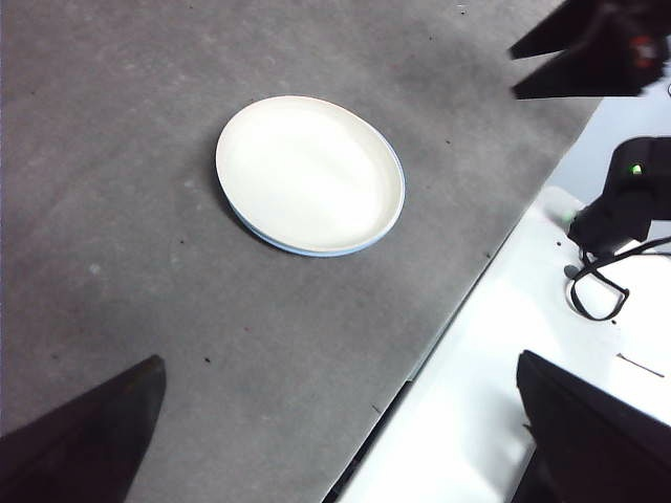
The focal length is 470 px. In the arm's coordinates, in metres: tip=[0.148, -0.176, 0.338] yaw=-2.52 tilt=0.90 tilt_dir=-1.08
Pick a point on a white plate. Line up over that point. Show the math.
White plate: pixel (309, 173)
Where the gripper would land: (285, 482)
Gap right in the picture ~ 0.009 m
Gap up in the picture ~ 0.313 m
Picture right, in the arm's axes = (cos(yaw), sin(yaw)) = (cos(-2.52), sin(-2.52)) = (-0.813, -0.582)
Picture up, in the arm's axes = (-sin(yaw), cos(yaw)) = (0.582, -0.813)
Move = gap right * picture right + gap up * picture up = 0.009 * (-0.813, -0.582) + 0.313 * (0.582, -0.813) = (0.175, -0.260) m
New position = tip + move = (0.148, -0.176) + (0.175, -0.260) = (0.323, -0.436) m
Distance to move = sqrt(0.175**2 + (-0.260)**2) = 0.313 m
Lined up already (within 0.02 m)? 0.313 >= 0.02, so no
